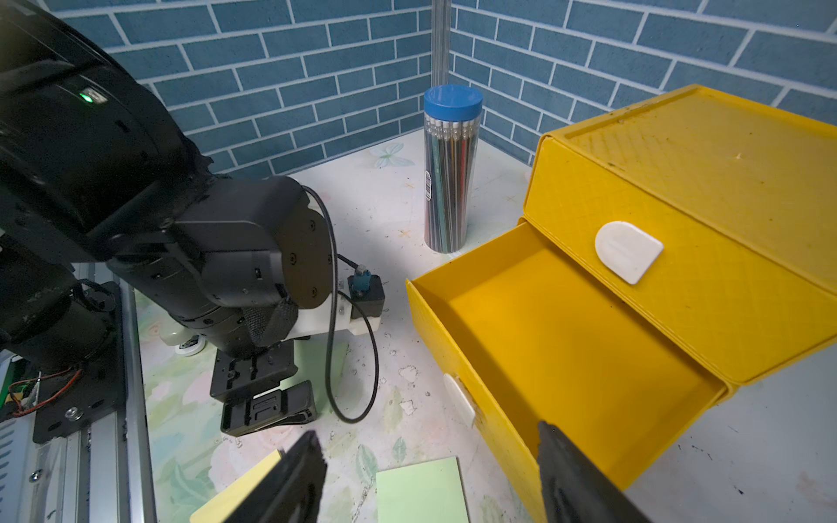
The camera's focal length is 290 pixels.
Prompt: Is the closest approach of the TCP's axis to the blue lid within 1.9 inches?
Response: No

Prompt: Compute the lateral displacement of the pale yellow sticky note at (219, 507) from the center of the fingertips.
Response: 7.3 inches left, roughly.

Prompt: how much to nudge the hand left or right for the light green sticky note at (420, 491)
Response: Roughly 0.3 inches left.

Prompt: Approach-axis distance from fingertips to the light green sticky note at (420, 491), please.
Response: Looks like 3.7 inches.

